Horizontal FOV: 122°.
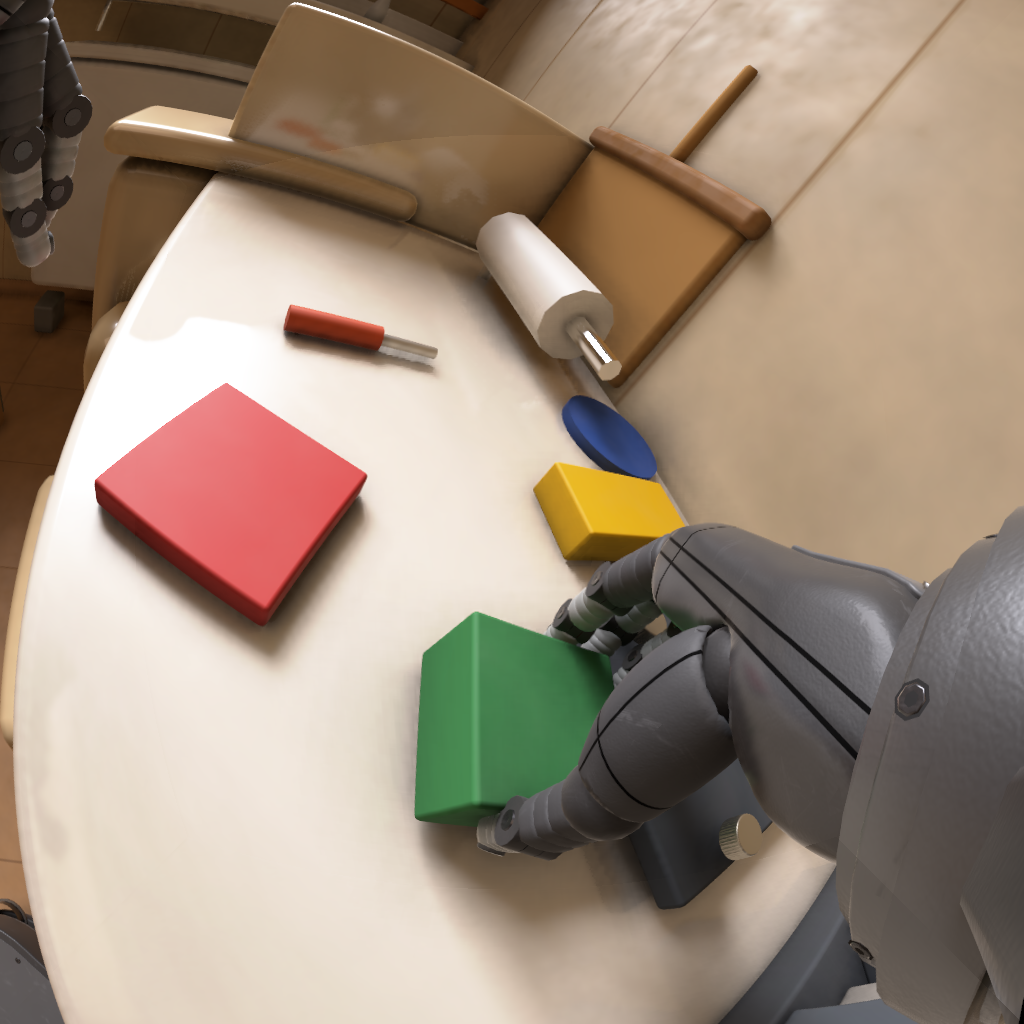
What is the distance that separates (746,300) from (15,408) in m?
1.610

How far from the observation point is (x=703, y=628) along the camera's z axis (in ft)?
0.249

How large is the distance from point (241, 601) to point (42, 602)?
71 millimetres

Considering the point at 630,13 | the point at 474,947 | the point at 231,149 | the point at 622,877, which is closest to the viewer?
the point at 474,947

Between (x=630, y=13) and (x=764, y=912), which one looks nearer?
(x=764, y=912)

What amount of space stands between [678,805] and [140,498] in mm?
225

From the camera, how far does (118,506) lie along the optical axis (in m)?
0.122

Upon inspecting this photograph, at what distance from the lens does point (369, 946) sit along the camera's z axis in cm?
9.2

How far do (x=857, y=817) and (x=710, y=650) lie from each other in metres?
0.039

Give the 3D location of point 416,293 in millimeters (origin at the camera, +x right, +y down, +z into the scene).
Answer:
(-80, -184, 370)

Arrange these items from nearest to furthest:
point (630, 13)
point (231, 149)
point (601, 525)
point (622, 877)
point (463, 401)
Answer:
point (622, 877) → point (601, 525) → point (463, 401) → point (231, 149) → point (630, 13)

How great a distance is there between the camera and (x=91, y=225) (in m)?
0.791

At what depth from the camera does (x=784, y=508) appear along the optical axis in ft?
0.991

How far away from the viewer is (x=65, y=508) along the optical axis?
0.117 meters

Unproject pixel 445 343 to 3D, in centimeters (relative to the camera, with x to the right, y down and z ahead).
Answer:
(-4.9, -12.4, 33.7)

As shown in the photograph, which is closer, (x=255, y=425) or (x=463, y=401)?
(x=255, y=425)

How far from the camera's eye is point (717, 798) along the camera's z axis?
0.168m

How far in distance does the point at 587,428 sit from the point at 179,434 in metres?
0.272

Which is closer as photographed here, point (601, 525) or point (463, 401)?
point (601, 525)

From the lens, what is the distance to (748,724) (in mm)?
56

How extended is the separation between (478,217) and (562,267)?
0.233 meters

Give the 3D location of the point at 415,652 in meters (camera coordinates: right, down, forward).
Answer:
(-0.035, 0.052, 0.169)

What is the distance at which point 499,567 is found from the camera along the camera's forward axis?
22.2 centimetres
